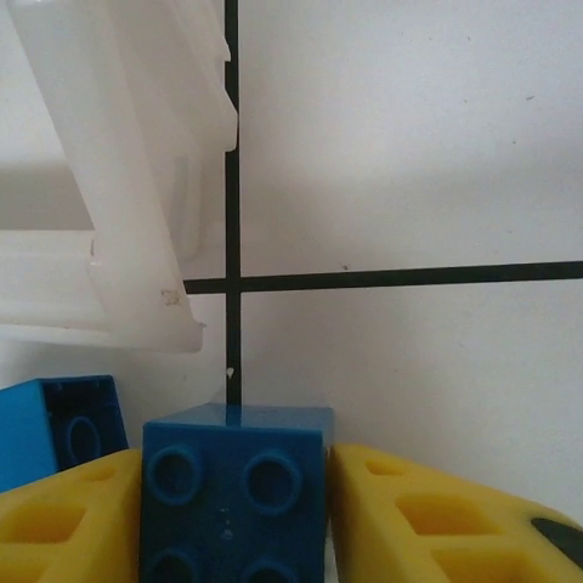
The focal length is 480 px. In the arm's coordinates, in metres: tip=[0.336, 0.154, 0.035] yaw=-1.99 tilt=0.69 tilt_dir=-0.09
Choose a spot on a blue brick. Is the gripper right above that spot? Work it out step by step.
Blue brick: at (235, 498)
Where the gripper would land: (238, 473)
Gap right in the image ≈ 0.003 m
Gap up in the image ≈ -0.001 m
Image right, in the arm's axes = (cos(yaw), sin(yaw)) = (cos(-1.99), sin(-1.99)) = (-0.407, -0.913)
Image up, in the arm's axes = (-sin(yaw), cos(yaw)) = (0.913, -0.407)
Move = gap right × image right + gap up × image up = 0.003 × (-0.407, -0.913) + (-0.001) × (0.913, -0.407) = (-0.002, -0.002) m
Goal = tip + move = (0.336, 0.154) + (-0.002, -0.002) = (0.334, 0.152) m
Distance to move = √((-0.002)² + (-0.002)²) = 0.003 m
Lined up (within 0.02 m)? 0.003 < 0.02, so yes
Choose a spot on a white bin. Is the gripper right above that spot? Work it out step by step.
White bin: at (119, 219)
Where the gripper would land: (238, 473)
Gap right in the image ≈ -0.012 m
Gap up in the image ≈ 0.043 m
Image right, in the arm's axes = (cos(yaw), sin(yaw)) = (cos(-1.99), sin(-1.99)) = (-0.407, -0.913)
Image up, in the arm's axes = (-sin(yaw), cos(yaw)) = (0.913, -0.407)
Move = gap right × image right + gap up × image up = -0.012 × (-0.407, -0.913) + 0.043 × (0.913, -0.407) = (0.044, -0.007) m
Goal = tip + move = (0.336, 0.154) + (0.044, -0.007) = (0.380, 0.147) m
Distance to move = √(0.044² + (-0.007)²) = 0.045 m
Lined up (within 0.02 m)? 0.045 ≥ 0.02, so no
